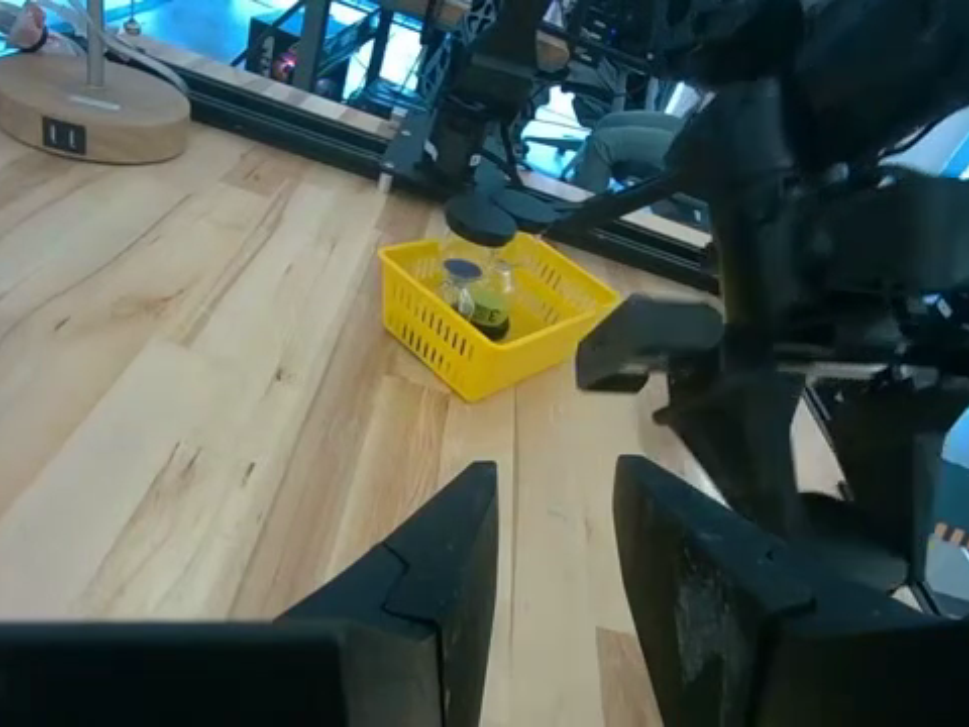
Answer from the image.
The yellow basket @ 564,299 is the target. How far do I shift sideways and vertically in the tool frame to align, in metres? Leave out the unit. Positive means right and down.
(+0.036, +0.066)
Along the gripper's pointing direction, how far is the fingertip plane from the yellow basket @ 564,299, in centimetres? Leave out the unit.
39.7
